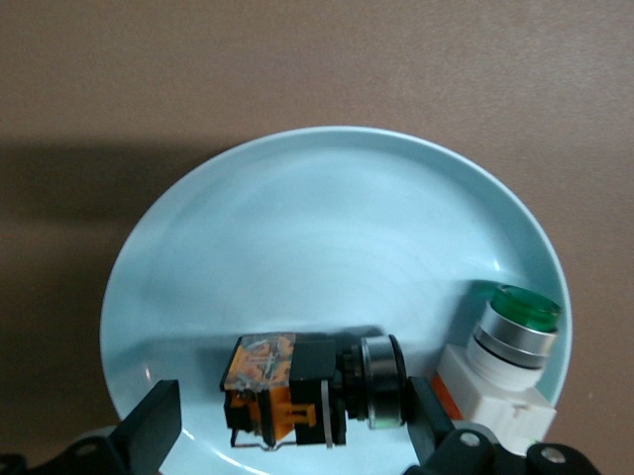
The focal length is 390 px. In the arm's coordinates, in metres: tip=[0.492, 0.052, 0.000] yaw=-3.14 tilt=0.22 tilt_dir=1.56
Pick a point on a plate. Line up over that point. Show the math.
Plate: at (358, 230)
Where the gripper would land: (296, 386)
Error right in the picture: about 0.026 m
Error up in the picture: about 0.067 m
Picture right, in the arm's axes = (cos(yaw), sin(yaw)) = (cos(-3.14), sin(-3.14)) = (-1.000, -0.002)
Picture up, in the arm's axes = (-sin(yaw), cos(yaw)) = (0.002, -1.000)
Move = error right * picture right + error up * picture up = 0.026 * (-1.000, -0.002) + 0.067 * (0.002, -1.000) = (-0.026, -0.067) m
Goal = tip + move = (0.492, 0.052) + (-0.026, -0.067) = (0.466, -0.015) m
Distance to move = sqrt((-0.026)^2 + (-0.067)^2) = 0.072 m
Lined up before moving (within 0.02 m)? 0.072 >= 0.02, so no
